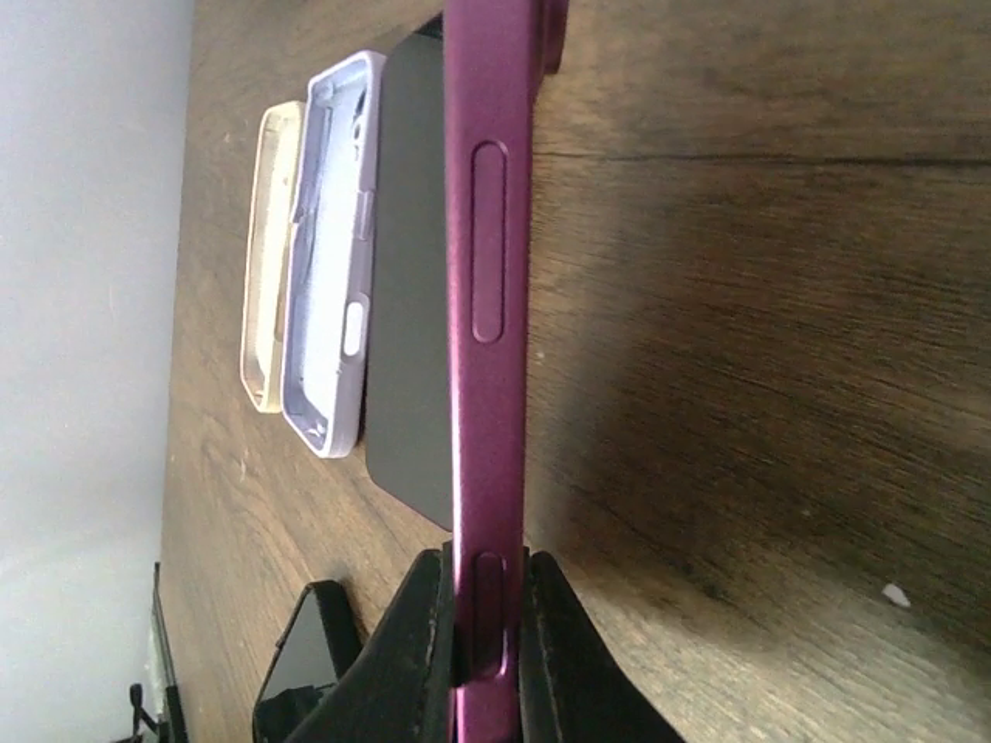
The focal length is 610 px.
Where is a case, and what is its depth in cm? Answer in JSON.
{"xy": [353, 256], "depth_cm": 21.6}
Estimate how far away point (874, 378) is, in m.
0.087
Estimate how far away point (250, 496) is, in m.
0.381
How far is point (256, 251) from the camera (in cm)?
33.6
